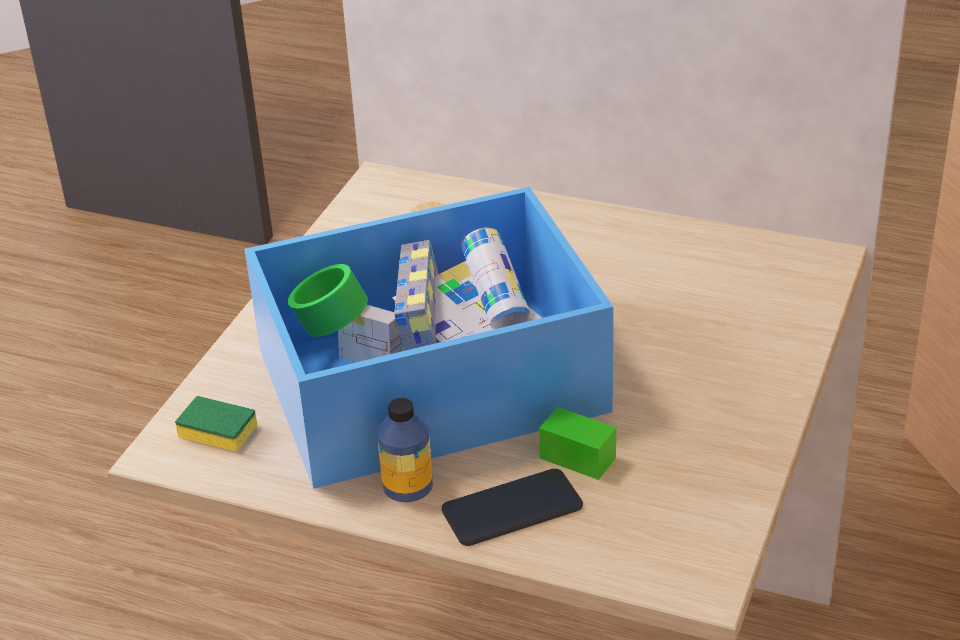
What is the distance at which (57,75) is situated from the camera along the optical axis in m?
3.733

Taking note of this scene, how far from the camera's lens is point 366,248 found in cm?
219.8

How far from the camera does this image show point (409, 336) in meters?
2.066

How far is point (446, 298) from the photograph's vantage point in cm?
215.0

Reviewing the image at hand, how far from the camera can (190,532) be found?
10.000 feet

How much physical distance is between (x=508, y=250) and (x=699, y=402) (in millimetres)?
356

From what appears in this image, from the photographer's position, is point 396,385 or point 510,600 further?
point 510,600

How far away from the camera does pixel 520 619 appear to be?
2840 millimetres

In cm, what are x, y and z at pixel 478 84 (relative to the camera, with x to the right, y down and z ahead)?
(-0.2, -35.7, 247.4)

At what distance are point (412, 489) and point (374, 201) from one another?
689mm

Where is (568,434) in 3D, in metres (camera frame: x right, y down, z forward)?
(0.109, 0.141, 2.006)

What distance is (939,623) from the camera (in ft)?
9.165

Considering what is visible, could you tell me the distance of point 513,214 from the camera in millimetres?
2247

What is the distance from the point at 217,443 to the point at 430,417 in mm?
285

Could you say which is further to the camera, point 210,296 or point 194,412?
point 210,296

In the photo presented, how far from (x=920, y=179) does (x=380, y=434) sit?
2341 mm

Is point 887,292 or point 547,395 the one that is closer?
point 547,395
